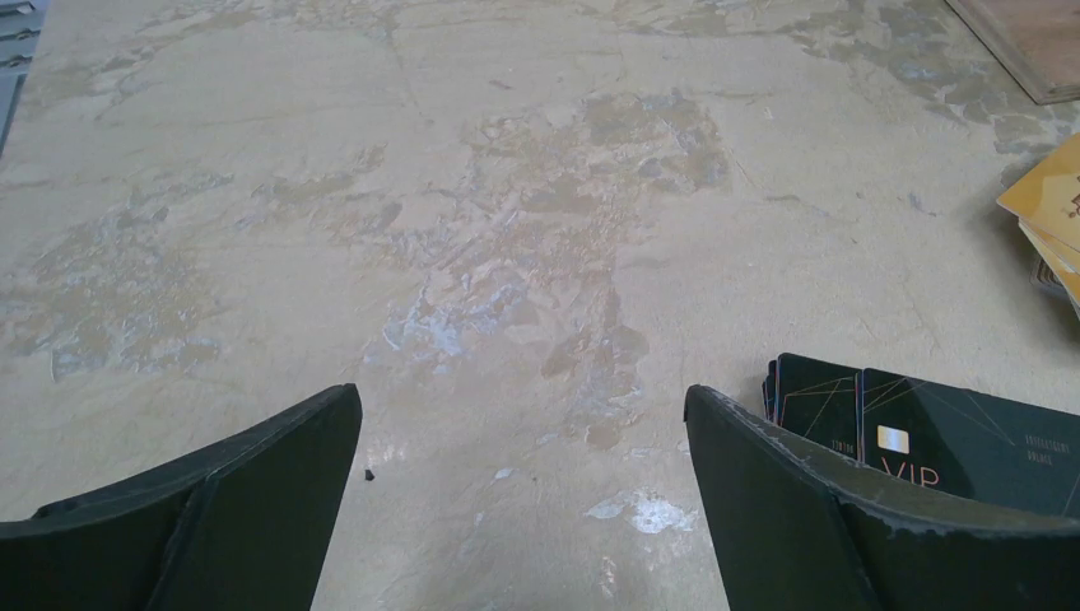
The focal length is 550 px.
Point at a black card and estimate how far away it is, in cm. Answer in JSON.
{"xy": [815, 382], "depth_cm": 21.3}
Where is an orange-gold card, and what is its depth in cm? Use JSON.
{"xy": [1041, 197], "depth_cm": 26.0}
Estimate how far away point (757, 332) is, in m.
0.248
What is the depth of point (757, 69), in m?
0.336
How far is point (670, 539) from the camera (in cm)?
20.6
